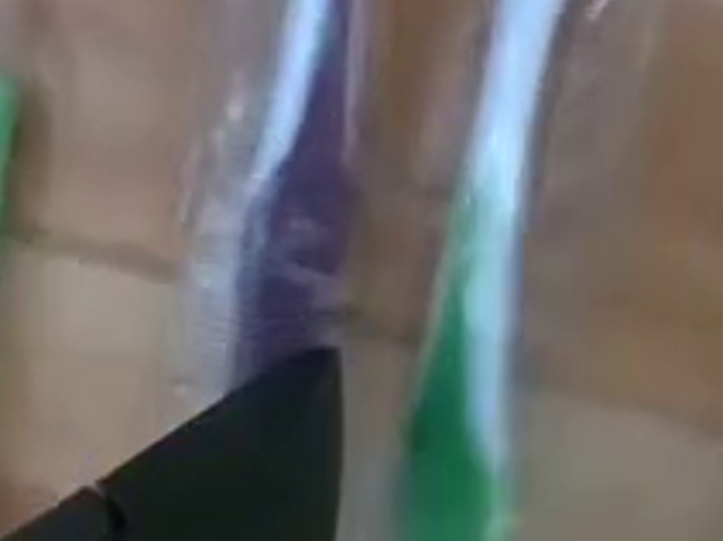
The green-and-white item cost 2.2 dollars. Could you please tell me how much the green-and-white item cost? It cost 2.2 dollars.
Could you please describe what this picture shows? A blurry close-up shows a purple-and-white item and a green-and-white item, which look like toothbrush handles in clear plastic, on a brown tiled or wood-like surface with a black gripper finger in front.
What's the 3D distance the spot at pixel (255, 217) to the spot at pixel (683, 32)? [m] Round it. ~0.05 m.
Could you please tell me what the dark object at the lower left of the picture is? It appears to be a black gripper finger.
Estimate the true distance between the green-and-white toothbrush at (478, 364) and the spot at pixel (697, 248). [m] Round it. ~0.03 m.
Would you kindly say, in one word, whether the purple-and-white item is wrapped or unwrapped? Wrapped
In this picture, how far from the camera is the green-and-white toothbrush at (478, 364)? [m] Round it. ~0.12 m.
